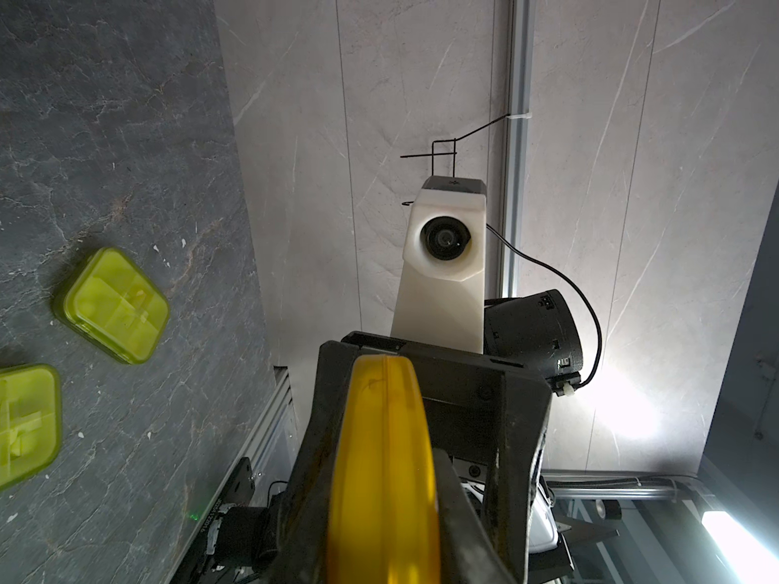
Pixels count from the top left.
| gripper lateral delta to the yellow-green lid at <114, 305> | Left by 0.236m |
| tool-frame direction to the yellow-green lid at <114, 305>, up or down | Down |
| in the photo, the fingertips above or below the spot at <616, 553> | Above |
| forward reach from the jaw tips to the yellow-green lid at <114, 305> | 0.189m |
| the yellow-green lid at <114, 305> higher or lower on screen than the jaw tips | Higher |
